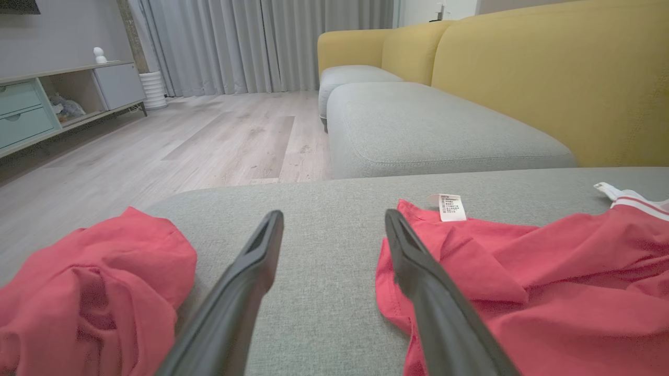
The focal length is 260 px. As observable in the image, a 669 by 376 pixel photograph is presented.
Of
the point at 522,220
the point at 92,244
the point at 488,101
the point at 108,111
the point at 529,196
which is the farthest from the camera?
the point at 108,111

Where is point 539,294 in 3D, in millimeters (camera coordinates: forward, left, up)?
(181, -149, -70)

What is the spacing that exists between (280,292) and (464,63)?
52.16 inches

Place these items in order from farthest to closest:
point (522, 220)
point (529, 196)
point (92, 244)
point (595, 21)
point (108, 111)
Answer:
point (108, 111) → point (595, 21) → point (529, 196) → point (522, 220) → point (92, 244)

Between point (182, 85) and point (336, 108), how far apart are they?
10.510 feet

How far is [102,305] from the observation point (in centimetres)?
14.0

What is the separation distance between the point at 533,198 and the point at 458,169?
0.805 ft

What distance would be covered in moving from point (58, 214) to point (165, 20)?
10.033 feet

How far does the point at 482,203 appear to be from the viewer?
317mm

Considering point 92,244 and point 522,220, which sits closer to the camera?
point 92,244

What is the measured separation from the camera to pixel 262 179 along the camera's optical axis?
1222mm

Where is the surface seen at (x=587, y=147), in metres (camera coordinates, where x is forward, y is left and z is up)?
(0.608, -0.629, 0.130)

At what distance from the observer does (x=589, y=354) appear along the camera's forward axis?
0.156m

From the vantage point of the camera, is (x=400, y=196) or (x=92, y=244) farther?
(x=400, y=196)

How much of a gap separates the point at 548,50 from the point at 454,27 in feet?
2.280

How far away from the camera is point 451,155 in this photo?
56.7cm

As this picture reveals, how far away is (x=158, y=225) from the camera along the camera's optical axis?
0.725 feet

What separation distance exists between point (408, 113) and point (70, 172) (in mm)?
1819

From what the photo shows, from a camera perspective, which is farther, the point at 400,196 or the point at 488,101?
the point at 488,101

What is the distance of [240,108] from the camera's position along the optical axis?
2579 mm

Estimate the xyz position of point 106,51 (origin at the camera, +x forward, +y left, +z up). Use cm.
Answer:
(232.7, 218.1, 141.6)

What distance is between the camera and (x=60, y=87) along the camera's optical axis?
6.056 feet

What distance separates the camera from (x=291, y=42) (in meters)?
3.185
